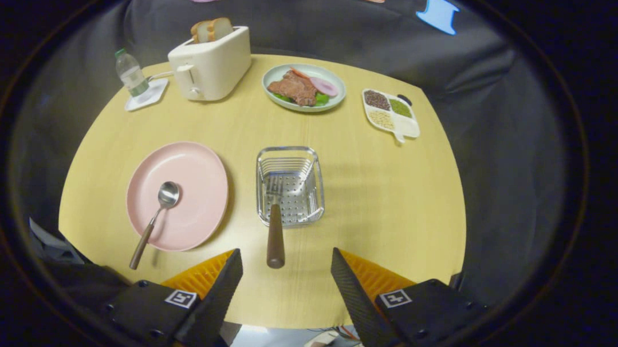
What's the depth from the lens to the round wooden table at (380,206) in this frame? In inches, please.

Roughly 12.8 in.

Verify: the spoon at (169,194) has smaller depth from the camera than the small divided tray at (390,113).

Yep.

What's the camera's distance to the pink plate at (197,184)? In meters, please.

The depth is 0.281 m.

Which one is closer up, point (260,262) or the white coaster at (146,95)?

That's point (260,262).

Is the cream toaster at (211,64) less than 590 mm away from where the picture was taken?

Yep.

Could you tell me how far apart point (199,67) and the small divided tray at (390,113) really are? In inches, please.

Straight line: 17.2 in.

